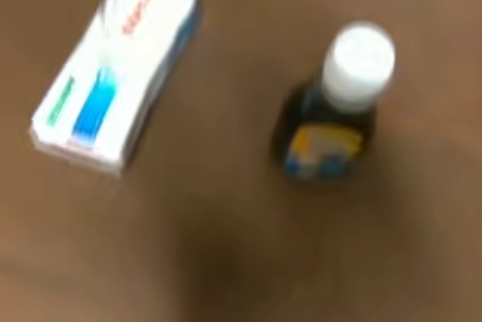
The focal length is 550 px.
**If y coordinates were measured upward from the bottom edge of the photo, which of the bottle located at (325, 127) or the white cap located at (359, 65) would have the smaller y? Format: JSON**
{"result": "the bottle"}

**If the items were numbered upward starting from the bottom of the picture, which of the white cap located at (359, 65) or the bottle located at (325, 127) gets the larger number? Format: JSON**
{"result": "the white cap"}

